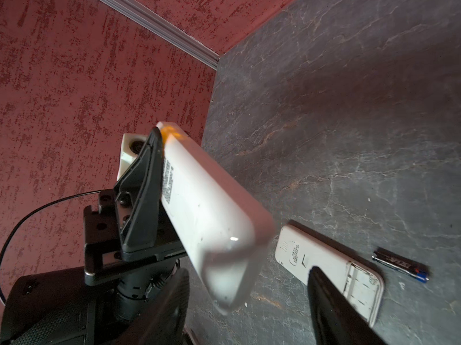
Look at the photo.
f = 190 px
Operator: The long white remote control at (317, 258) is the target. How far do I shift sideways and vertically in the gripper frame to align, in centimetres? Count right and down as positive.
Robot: [9.0, 11.3]
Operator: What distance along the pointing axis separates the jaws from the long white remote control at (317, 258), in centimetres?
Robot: 10.3
